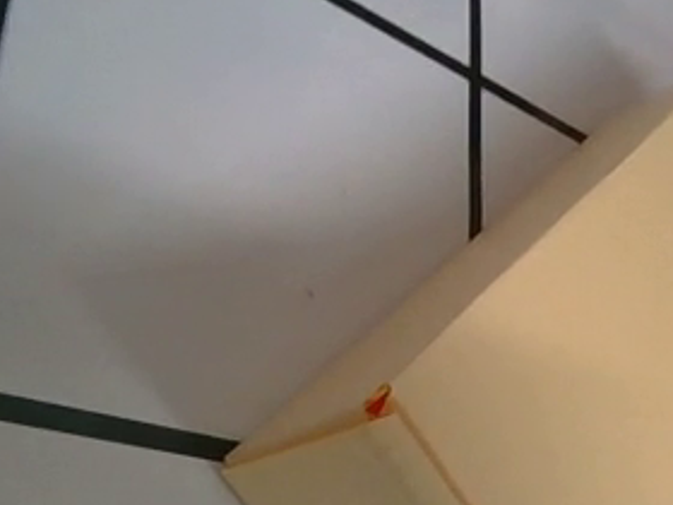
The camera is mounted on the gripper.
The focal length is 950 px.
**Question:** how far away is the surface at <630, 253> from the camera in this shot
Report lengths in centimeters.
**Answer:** ~16.9 centimeters.

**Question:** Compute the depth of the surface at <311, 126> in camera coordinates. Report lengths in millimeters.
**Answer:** ~192 millimeters.

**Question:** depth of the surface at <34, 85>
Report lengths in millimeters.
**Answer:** ~161 millimeters.

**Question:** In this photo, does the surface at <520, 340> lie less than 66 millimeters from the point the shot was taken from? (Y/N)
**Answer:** N.

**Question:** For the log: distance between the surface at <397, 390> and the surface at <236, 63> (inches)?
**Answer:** ~3.3 inches.

